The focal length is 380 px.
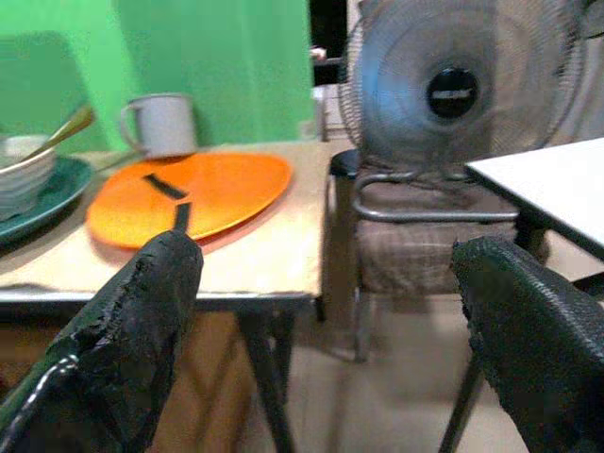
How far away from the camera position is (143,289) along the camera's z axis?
7.2cm

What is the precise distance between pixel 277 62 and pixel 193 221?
0.275 meters

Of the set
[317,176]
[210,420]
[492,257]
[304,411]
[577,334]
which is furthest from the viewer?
[304,411]

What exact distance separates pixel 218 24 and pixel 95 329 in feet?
1.762

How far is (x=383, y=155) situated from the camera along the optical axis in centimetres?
91.0

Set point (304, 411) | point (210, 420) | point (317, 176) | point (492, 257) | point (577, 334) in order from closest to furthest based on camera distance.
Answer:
point (577, 334), point (492, 257), point (317, 176), point (210, 420), point (304, 411)

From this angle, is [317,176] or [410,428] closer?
[317,176]

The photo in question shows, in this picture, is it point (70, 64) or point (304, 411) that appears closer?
point (70, 64)

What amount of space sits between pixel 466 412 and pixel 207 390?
1.495ft

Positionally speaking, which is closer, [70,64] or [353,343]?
[70,64]

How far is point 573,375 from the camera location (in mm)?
59

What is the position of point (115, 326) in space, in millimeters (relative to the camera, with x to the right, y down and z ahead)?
(-31, 17, 63)

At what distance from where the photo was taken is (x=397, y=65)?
2.505 feet

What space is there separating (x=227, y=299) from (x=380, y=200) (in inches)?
27.74

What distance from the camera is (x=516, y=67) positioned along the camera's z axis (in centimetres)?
72.4

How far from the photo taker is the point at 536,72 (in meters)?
0.720

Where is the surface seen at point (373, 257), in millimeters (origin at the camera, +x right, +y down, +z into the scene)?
(153, 75, 823)

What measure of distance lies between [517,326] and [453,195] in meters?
0.905

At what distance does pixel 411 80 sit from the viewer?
2.514 feet

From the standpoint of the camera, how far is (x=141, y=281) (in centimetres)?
7.3

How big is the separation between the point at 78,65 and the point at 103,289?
61.2cm

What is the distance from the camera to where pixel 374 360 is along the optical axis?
98.8 cm

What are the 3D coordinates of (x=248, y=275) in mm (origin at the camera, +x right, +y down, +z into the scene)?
(-43, 42, 306)
